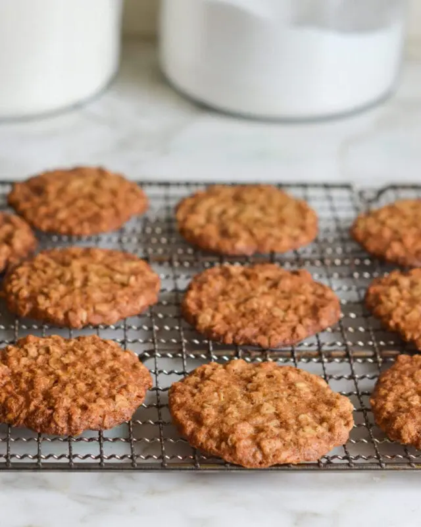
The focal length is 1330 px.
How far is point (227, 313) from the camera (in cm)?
60.3
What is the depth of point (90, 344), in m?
0.578
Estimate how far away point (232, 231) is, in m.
0.661
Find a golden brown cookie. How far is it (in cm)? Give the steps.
Pixel: (260, 414)
Edge pixels: (169, 403), (353, 423)
Span in pixels = sqrt((353 - 169)^2 + (423 - 403)^2) = 185 px
Physical span: about 7.6 cm
Depth = focal length * physical span / span in pixels = 1330 * 7.6 / 185 = 54.6 cm
